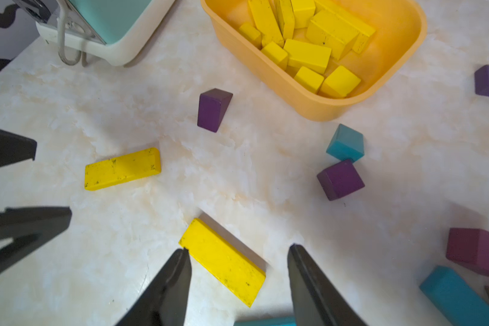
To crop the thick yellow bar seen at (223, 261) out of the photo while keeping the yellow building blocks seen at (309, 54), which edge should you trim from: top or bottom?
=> bottom
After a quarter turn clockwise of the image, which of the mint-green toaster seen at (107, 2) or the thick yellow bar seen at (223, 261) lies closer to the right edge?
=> the mint-green toaster
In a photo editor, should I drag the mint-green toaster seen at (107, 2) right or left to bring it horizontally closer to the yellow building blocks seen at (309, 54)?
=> right
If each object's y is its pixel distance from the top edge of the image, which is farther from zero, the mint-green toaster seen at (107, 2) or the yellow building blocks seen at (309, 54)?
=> the yellow building blocks
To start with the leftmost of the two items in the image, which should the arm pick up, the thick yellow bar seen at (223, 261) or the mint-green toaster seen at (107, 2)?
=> the mint-green toaster
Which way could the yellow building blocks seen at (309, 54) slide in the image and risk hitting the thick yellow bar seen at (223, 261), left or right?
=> left
